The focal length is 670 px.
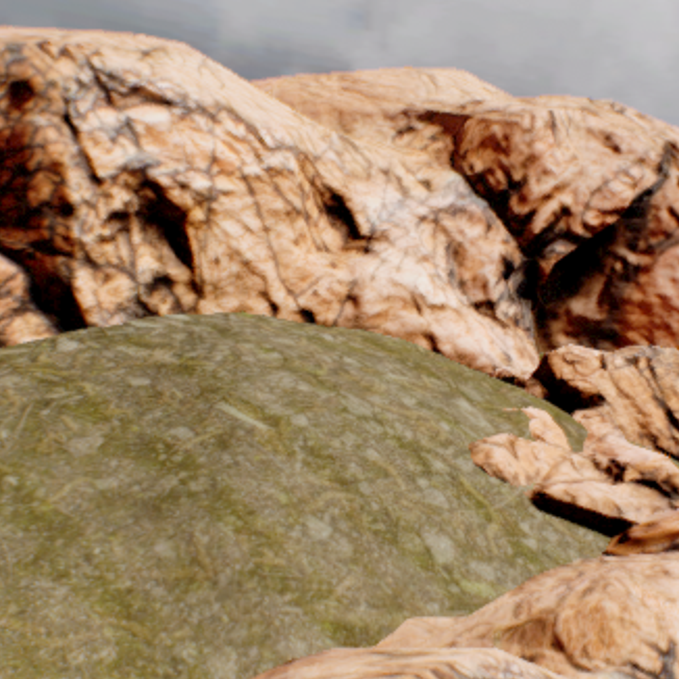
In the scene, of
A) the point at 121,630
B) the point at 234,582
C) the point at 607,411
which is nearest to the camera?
the point at 121,630

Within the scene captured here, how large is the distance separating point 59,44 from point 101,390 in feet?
50.4

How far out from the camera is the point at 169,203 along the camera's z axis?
2819 centimetres

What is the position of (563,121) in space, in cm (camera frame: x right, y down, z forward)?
(1342, -1302, 3835)

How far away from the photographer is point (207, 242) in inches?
1138

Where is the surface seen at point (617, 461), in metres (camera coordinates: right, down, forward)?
(9.34, 4.09, 21.06)

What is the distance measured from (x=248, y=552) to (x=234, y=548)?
0.33 m

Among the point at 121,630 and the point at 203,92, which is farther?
the point at 203,92

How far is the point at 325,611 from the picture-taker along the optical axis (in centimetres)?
1390

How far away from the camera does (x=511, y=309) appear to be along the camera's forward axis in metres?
36.7

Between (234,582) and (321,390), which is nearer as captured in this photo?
(234,582)

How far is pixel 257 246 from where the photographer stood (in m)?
30.1

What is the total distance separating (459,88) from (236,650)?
43.7 meters

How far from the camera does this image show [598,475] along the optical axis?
20866mm

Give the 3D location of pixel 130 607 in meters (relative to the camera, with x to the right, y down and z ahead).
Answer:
(-3.90, 5.16, 13.61)

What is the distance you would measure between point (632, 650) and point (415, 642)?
4.29 metres

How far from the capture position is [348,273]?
32656 mm

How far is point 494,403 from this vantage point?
25533 millimetres

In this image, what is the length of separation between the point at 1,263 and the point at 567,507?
820 inches

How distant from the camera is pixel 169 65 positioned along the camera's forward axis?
3055cm

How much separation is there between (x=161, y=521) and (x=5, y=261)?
14.0 m

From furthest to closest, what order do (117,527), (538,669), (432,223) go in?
1. (432,223)
2. (117,527)
3. (538,669)
